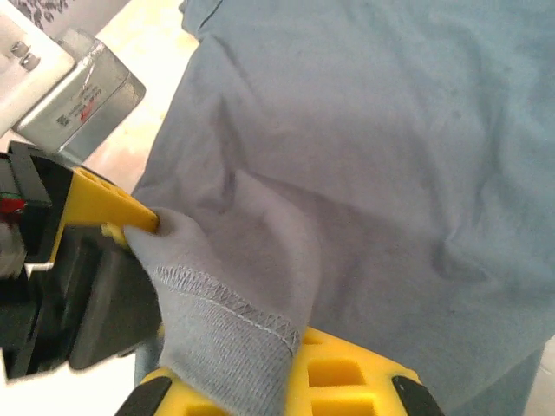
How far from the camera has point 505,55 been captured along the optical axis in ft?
0.94

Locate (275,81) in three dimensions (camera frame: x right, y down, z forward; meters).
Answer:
(-0.002, -0.139, 0.362)

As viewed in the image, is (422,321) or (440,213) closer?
(422,321)

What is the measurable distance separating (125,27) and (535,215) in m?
0.61

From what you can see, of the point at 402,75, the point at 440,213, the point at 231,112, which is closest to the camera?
the point at 440,213

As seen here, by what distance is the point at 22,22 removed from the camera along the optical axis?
122mm

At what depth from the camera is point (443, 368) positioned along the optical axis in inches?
7.38

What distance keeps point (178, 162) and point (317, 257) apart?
0.18 metres

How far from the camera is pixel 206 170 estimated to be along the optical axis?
319mm

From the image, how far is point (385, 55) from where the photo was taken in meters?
0.33

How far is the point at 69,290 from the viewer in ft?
0.42

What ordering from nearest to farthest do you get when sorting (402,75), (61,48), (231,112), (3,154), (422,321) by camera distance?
1. (61,48)
2. (3,154)
3. (422,321)
4. (402,75)
5. (231,112)

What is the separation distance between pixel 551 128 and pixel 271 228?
0.21 m

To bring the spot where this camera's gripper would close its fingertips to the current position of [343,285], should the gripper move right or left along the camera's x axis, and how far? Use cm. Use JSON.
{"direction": "right", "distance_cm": 4.3}

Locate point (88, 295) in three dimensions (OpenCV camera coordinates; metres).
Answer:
(-0.074, 0.033, 0.133)

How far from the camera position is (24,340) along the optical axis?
0.402 ft

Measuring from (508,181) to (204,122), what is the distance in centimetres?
28.1

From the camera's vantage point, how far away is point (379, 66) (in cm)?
32.5

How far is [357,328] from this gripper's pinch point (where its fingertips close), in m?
0.13

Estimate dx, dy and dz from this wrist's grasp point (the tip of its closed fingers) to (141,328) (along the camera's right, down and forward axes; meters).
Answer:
(-0.062, 0.017, 0.060)

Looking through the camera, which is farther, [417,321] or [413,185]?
[413,185]

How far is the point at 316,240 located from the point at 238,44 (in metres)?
0.29

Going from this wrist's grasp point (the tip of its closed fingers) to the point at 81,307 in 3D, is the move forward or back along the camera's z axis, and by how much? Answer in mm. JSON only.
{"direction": "forward", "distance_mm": 40}

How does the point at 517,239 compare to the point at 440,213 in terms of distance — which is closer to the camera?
the point at 517,239

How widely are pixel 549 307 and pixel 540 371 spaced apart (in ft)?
0.12

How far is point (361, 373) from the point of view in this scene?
6.6 cm

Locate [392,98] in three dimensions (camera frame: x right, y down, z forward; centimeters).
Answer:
(10.1, -10.0, 30.0)
